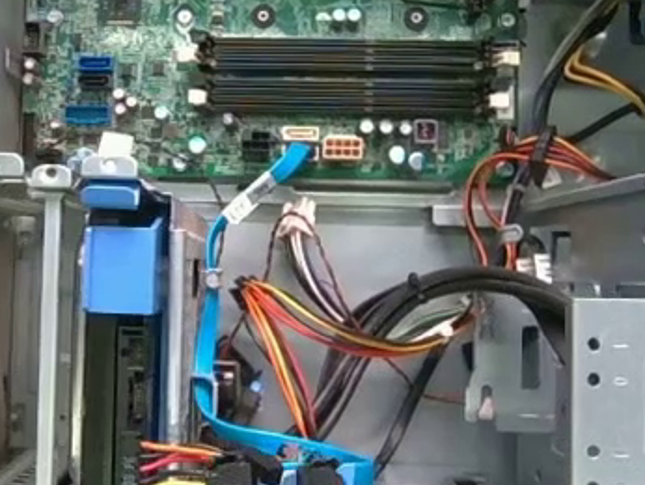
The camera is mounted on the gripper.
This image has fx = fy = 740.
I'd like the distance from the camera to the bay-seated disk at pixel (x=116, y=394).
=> Approx. 22.0 cm
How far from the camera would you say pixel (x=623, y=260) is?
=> Approx. 26.4 cm
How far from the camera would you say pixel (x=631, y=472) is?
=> Approx. 22.1 cm
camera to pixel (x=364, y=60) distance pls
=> Approx. 35.8 cm
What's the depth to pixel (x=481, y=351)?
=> Approx. 32.3 cm
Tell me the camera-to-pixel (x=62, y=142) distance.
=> Approx. 35.1 cm
